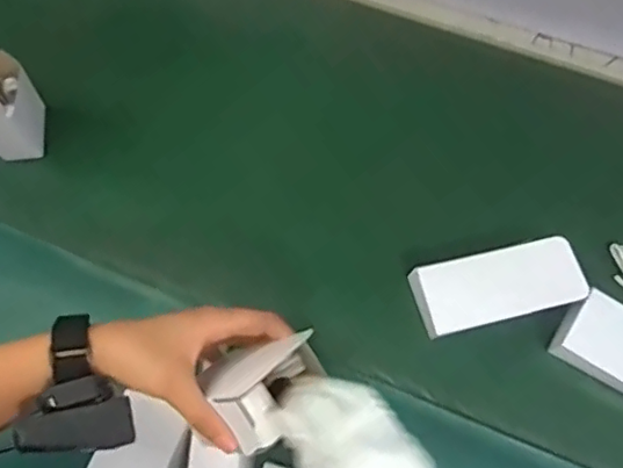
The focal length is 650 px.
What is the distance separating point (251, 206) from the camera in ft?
2.665

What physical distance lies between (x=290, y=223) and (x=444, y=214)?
0.190m

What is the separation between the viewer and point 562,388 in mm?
665

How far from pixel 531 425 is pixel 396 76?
16.59 inches

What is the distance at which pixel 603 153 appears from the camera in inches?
30.05

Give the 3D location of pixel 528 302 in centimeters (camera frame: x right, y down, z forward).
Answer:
(19.6, 6.1, 61.6)

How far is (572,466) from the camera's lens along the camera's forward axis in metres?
0.621

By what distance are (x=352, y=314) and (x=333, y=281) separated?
46mm

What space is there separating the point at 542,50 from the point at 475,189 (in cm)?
17.5

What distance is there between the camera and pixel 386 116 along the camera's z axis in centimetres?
81.0

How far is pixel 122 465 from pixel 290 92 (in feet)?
1.581

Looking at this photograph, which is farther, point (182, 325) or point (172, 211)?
point (172, 211)

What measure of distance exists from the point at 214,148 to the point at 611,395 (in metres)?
0.508

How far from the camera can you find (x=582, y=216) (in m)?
0.774

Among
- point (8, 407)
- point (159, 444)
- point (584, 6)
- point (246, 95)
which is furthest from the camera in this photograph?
point (246, 95)

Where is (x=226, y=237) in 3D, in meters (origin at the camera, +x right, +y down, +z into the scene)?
(-0.108, 0.004, 0.808)

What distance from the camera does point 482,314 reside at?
0.612 meters

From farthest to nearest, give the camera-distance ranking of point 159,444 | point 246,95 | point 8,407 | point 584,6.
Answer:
1. point 246,95
2. point 584,6
3. point 159,444
4. point 8,407

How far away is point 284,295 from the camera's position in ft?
2.628

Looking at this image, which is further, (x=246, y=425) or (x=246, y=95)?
(x=246, y=95)

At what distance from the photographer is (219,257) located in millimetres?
805

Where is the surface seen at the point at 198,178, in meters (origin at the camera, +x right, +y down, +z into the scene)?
(-0.144, -0.072, 0.811)

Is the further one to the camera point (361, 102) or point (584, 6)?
point (361, 102)
